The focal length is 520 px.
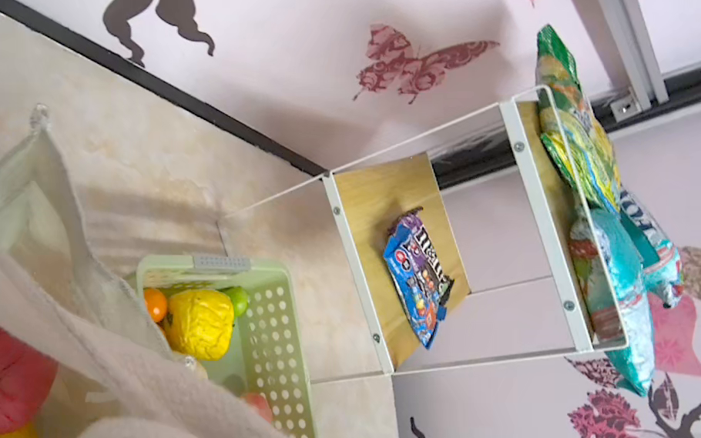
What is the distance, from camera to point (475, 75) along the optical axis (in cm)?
78.1

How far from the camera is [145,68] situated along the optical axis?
593 millimetres

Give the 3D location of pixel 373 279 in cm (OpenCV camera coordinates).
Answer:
(1.9, 6.0, 55.3)

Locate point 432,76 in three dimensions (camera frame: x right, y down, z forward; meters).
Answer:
(0.102, -0.181, 0.768)

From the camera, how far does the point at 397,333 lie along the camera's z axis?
571mm

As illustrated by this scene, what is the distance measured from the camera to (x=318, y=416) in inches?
26.87

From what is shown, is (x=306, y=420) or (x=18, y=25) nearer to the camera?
(x=18, y=25)

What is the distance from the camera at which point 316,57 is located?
0.674 metres

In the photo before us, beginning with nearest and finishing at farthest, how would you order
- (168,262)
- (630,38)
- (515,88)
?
(168,262) → (630,38) → (515,88)

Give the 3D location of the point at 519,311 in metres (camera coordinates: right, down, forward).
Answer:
(0.247, 0.136, 0.873)

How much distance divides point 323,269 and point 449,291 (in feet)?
0.646

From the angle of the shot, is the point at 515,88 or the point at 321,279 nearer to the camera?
the point at 321,279

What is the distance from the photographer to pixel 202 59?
2.032 feet

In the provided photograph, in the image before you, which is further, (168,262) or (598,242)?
(598,242)

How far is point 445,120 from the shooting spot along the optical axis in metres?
0.880

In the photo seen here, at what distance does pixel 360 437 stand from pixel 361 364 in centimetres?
10.2

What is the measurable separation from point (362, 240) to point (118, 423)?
470mm

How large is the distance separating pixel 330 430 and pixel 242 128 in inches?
16.10

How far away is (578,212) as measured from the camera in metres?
0.499

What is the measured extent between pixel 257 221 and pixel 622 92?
544 mm

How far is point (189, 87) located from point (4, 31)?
24.7cm

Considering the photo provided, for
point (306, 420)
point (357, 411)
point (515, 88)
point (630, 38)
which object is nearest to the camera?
point (306, 420)

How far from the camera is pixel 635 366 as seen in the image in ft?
1.534
